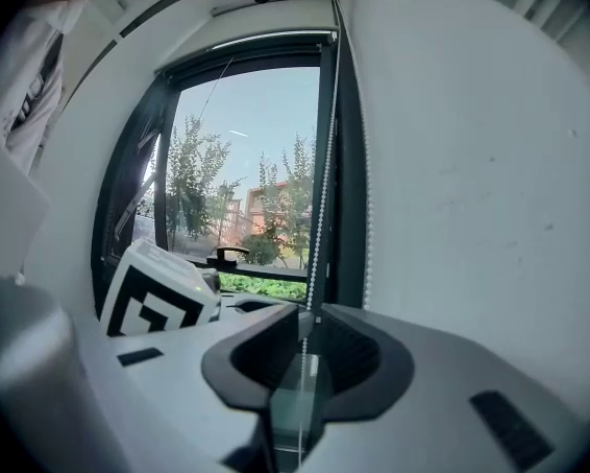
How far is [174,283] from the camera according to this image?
0.272ft

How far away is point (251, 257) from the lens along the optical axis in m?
0.524

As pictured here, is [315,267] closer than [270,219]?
Yes

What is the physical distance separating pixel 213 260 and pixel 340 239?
48.7 cm

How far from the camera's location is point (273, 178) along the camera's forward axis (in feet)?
1.546

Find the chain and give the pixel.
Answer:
(326, 171)

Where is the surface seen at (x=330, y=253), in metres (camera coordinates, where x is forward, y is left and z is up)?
(0.251, -0.058, -0.028)

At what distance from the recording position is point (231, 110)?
459 millimetres

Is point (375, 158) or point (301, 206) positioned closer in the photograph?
point (375, 158)

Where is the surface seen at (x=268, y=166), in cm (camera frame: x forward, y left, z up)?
(46.8, 8.7, 21.9)

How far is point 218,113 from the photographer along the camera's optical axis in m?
0.468

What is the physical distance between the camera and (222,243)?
0.537 m

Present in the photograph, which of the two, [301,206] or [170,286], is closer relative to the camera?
[170,286]

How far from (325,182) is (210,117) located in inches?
22.32

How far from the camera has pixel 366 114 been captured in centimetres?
20.5

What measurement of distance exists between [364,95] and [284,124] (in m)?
0.301

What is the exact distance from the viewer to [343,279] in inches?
8.20

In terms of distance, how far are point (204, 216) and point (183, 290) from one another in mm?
531
